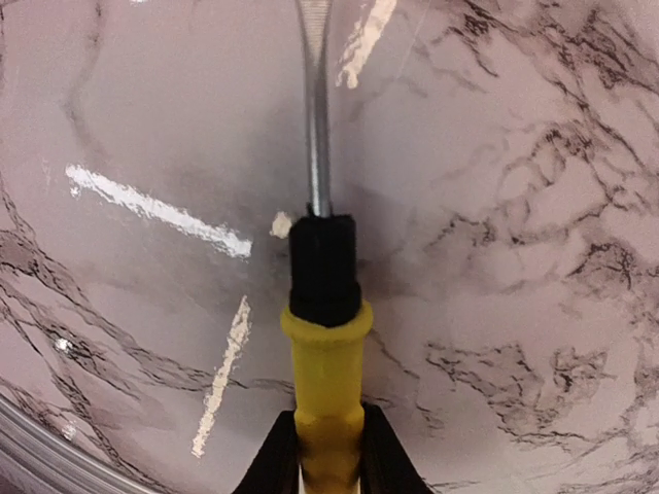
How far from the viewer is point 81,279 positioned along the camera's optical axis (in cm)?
8.6

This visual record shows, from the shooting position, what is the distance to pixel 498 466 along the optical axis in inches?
3.98

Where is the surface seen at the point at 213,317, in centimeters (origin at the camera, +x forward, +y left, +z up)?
(8.6, 2.7, -1.8)

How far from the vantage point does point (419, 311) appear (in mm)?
82

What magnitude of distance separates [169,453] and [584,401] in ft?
0.490

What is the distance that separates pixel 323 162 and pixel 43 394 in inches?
5.67

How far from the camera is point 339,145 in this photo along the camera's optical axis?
0.071 metres

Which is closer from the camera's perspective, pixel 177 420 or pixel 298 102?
pixel 298 102

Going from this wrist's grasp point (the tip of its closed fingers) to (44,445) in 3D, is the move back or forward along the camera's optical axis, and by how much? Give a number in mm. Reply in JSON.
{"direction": "forward", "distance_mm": 28}

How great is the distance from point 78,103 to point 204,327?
6.7cm

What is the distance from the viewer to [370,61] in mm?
65

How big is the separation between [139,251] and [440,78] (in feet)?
0.264

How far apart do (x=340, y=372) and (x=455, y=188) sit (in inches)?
1.80

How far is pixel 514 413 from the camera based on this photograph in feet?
0.301

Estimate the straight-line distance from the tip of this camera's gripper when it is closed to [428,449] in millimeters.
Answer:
36

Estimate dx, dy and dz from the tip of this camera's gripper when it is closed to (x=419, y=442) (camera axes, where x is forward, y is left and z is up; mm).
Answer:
(3, -28, -11)

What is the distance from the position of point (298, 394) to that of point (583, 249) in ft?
0.260

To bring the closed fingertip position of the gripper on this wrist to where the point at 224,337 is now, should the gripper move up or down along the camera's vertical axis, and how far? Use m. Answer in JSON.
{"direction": "up", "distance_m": 0.027}

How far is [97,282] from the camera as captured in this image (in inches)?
3.37

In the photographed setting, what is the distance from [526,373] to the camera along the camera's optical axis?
8.7 cm

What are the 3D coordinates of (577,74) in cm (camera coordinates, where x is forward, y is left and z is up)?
(6.1, -5.9, 3.9)

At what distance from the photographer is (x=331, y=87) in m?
0.067

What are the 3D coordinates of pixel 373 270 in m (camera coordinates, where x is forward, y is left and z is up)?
(0.079, -0.012, -0.006)

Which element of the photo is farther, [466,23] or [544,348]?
[544,348]

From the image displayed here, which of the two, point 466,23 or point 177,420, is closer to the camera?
point 466,23
